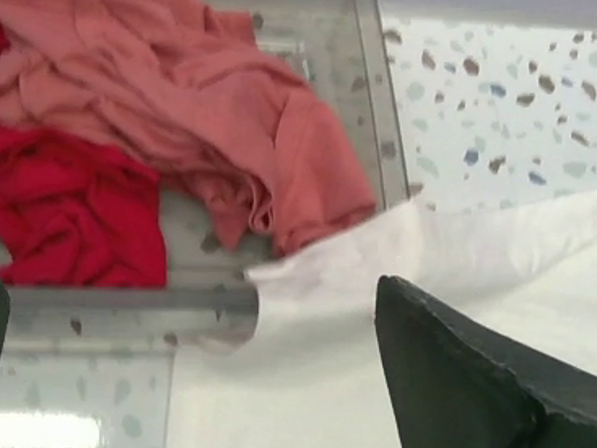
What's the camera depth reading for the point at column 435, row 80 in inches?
around 23.1 inches
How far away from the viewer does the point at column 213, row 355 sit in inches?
around 17.7 inches
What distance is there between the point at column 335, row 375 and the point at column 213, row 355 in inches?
around 3.4 inches
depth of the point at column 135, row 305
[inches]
around 14.3 inches
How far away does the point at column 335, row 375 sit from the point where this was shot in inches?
around 18.1 inches
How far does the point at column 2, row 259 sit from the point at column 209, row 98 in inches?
around 7.6 inches
